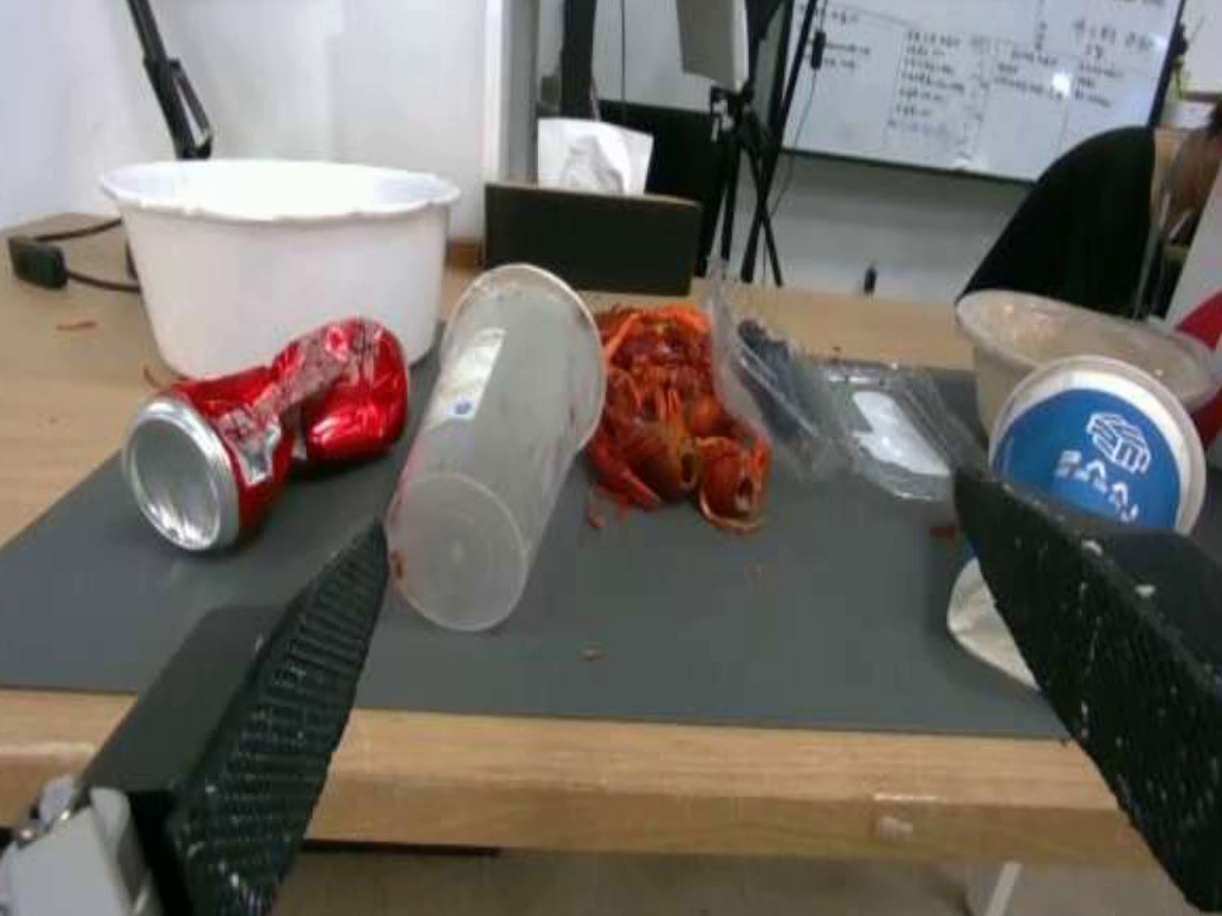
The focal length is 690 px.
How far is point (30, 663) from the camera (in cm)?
24.5
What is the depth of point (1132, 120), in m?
2.531
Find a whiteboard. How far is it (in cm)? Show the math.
Location: (975, 49)
Opposite edges: (820, 61), (1163, 61)
Size in the image = 1163 - 820 = 343 px
Actual size ≈ 127.5 cm
Distance = focal length * actual size / size in the image = 690 * 127.5 / 343 = 256.5 cm
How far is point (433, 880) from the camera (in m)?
1.093
